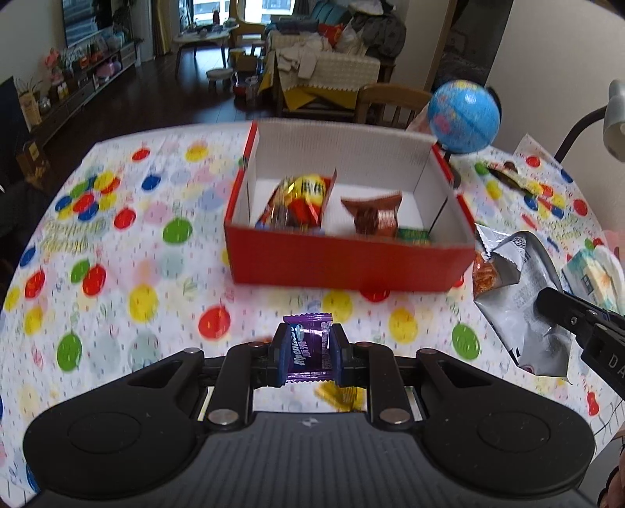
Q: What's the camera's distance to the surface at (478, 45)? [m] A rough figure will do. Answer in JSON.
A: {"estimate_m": 3.06}
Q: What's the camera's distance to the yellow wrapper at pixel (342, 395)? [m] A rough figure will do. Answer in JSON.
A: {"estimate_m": 0.27}
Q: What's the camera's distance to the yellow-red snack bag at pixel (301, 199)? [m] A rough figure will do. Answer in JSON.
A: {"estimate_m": 0.35}
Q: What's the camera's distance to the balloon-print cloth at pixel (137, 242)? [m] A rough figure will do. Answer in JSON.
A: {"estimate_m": 0.36}
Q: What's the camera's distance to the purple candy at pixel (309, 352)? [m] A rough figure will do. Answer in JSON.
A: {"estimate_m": 0.14}
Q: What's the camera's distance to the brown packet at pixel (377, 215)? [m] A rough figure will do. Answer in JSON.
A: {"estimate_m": 0.35}
